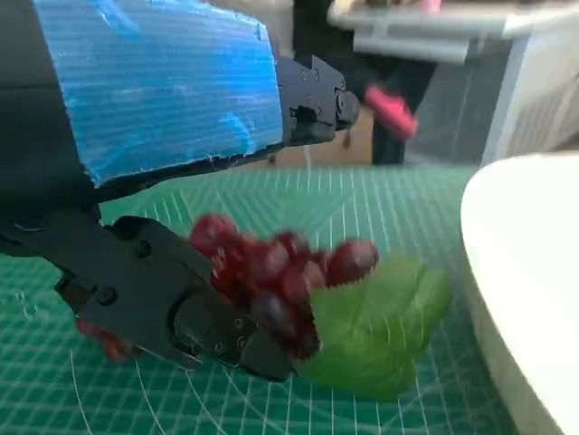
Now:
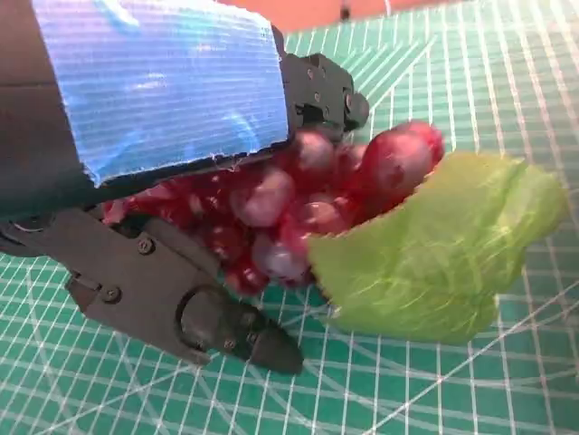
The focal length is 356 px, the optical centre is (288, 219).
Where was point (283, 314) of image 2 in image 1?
[251, 385]
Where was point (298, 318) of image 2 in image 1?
[264, 387]
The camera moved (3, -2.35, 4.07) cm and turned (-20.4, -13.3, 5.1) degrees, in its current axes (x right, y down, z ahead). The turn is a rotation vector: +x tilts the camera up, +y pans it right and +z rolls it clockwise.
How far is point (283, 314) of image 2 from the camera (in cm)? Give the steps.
In image 1: (251, 385)
Lens distortion: small
Corrected for the turn = (251, 385) rotated by (20.4, 13.3, -5.1) degrees = (343, 247)
Disparity in y = 247 − 314 = -67 px
Pixels from centre = 247 − 219 = 28 px
Depth = (focal length × move down − pixels from centre × move ahead) ÷ disparity = (356 × (-2.35) − 28 × 4.07) ÷ (-67) = (-836.6 − 113.96) ÷ (-67) = -950.56 ÷ (-67) = 14.2 cm
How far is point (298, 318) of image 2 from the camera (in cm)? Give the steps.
In image 1: (264, 387)
Lens distortion: small
Corrected for the turn = (264, 387) rotated by (20.4, 13.3, -5.1) degrees = (355, 248)
Disparity in y = 248 − 318 = -70 px
Pixels from centre = 248 − 219 = 29 px
Depth = (focal length × move down − pixels from centre × move ahead) ÷ disparity = (356 × (-2.35) − 29 × 4.07) ÷ (-70) = (-836.6 − 118.03) ÷ (-70) = -954.63 ÷ (-70) = 13.6 cm
